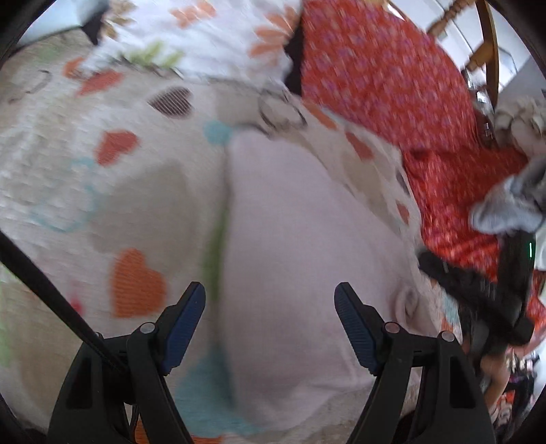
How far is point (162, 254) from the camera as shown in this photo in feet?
0.538

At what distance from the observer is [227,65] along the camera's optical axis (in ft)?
0.964

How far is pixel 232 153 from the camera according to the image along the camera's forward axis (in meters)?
0.232

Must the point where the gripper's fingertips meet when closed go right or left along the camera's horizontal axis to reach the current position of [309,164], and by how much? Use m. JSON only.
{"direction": "right", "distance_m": 0.051}

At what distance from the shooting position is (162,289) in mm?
154

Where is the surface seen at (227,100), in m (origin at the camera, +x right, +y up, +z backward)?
(-0.073, 0.214, -0.300)

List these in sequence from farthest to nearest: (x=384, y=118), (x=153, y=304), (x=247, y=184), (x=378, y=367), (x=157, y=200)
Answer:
(x=384, y=118) > (x=247, y=184) > (x=157, y=200) > (x=153, y=304) > (x=378, y=367)

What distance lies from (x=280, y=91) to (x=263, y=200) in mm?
305

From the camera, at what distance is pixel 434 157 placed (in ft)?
1.633

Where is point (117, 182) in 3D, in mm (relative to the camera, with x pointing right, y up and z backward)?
(-156, 46, -169)

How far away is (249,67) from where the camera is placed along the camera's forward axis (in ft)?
1.020

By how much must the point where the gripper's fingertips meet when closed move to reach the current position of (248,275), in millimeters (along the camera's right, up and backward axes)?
(-17, -4, -38)

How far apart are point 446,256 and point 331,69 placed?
0.571m

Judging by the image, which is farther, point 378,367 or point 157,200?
point 157,200

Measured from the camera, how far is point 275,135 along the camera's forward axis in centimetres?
30.8

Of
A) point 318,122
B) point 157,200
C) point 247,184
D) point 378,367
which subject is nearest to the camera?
point 378,367

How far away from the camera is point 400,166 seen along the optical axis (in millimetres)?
532

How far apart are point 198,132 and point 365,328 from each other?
282 millimetres

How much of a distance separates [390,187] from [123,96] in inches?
22.00

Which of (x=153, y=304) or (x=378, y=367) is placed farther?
(x=153, y=304)

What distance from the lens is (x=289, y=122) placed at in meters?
0.341

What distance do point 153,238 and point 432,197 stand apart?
68.1cm

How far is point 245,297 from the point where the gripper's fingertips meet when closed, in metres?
0.040

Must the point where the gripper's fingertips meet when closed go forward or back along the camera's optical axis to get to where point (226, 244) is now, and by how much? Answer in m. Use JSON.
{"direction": "forward", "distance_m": 0.047}

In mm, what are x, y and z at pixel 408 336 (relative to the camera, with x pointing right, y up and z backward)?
(56, -44, -62)

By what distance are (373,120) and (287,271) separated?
1.832 feet

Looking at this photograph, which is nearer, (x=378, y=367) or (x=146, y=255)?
(x=378, y=367)
